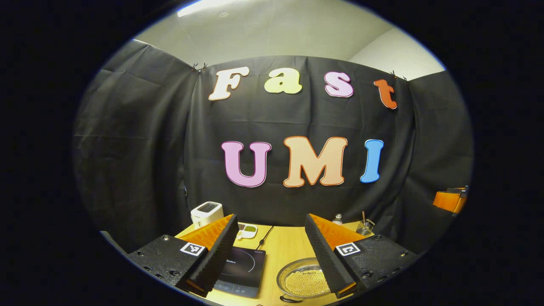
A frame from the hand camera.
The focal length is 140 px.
Q1. Tell me if the spot at pixel (169,137) is nearer to the camera than 20 inches. (Y/N)
A1. N

Q2. Tell me if the spot at pixel (181,80) is nearer to the camera than 20 inches. (Y/N)
A2. N

Q3. Tell me if the spot at pixel (285,126) is nearer to the camera than 20 inches. (Y/N)
A3. N

Q4. Tell me if the spot at pixel (326,107) is nearer to the camera than 50 inches. (Y/N)
A4. Y

Q5. Tell me if the spot at pixel (270,57) is nearer to the camera than 10 inches. (Y/N)
A5. N

